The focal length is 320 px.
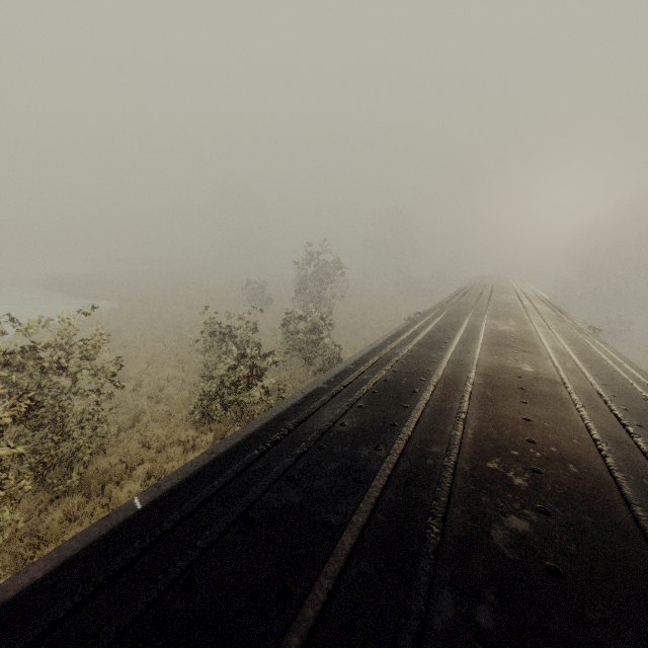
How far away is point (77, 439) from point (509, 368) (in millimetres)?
8859

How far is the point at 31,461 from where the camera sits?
7168 millimetres

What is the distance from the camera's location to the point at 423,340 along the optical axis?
4785 mm

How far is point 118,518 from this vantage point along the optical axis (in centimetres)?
157

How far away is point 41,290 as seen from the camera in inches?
1281

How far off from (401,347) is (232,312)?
25.6 meters

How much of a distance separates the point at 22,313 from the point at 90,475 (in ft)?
79.0

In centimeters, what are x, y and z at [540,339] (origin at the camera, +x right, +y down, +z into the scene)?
(333, 24, 499)

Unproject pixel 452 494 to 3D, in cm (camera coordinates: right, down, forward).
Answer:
(62, 83, 158)

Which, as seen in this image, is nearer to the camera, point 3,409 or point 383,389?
point 383,389

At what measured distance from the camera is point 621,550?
1.34 m

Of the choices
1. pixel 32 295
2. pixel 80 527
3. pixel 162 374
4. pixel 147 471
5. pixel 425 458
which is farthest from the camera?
pixel 32 295

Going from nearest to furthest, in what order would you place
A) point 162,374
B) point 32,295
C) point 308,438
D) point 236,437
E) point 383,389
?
1. point 308,438
2. point 236,437
3. point 383,389
4. point 162,374
5. point 32,295

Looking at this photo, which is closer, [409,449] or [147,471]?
[409,449]

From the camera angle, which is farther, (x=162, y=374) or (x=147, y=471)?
(x=162, y=374)

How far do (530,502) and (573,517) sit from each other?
0.17 metres

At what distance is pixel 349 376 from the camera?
3.44m

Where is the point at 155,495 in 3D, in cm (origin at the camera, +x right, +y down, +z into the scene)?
(-90, 91, 173)
